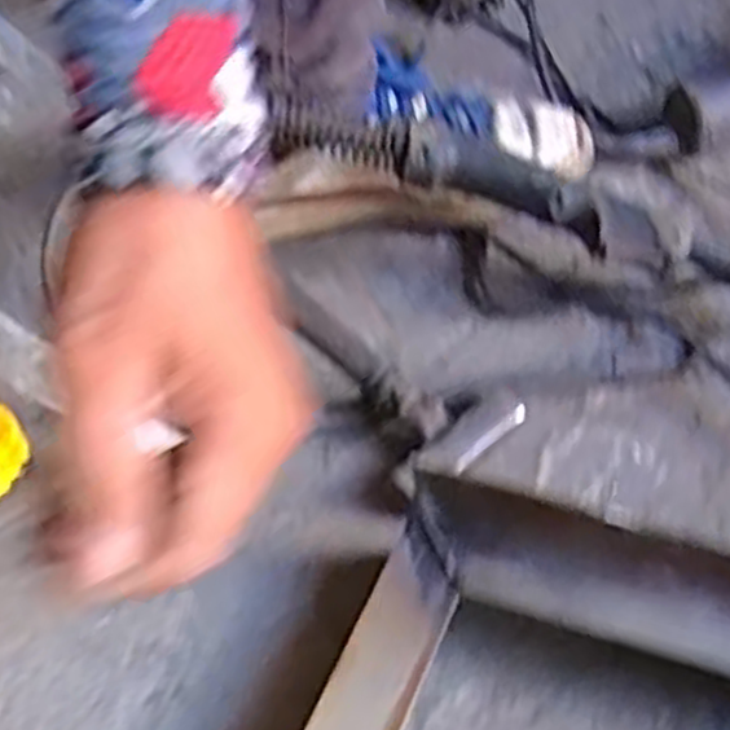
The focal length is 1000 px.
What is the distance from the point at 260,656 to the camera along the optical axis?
48.3cm

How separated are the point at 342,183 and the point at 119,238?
381 millimetres

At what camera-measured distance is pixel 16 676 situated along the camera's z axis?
490 mm

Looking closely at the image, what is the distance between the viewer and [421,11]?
0.900 metres

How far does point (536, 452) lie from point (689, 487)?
88 millimetres

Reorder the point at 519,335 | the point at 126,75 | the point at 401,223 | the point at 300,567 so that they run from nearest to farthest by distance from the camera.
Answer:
the point at 126,75, the point at 300,567, the point at 519,335, the point at 401,223

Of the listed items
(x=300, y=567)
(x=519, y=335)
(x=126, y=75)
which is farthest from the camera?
(x=519, y=335)

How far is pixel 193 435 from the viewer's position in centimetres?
28.6

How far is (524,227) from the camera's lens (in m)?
0.673

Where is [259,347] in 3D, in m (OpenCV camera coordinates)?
(-0.029, -0.005, 0.295)

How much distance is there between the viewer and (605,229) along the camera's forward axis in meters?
0.578

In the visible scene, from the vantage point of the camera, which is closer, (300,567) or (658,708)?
(658,708)

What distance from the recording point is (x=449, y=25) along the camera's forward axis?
2.916 ft

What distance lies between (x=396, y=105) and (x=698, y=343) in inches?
9.79

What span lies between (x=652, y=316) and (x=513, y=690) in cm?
25.5

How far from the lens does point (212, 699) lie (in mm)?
472

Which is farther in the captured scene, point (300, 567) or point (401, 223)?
point (401, 223)

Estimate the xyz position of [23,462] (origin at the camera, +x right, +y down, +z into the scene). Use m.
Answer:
(-0.183, 0.054, 0.575)

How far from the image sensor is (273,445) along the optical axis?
0.293 meters

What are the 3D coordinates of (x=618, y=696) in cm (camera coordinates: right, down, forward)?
(11.5, 15.1, 44.2)

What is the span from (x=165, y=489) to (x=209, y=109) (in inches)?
4.32

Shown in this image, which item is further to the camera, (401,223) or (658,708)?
(401,223)

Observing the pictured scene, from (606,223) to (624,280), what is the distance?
0.185 ft
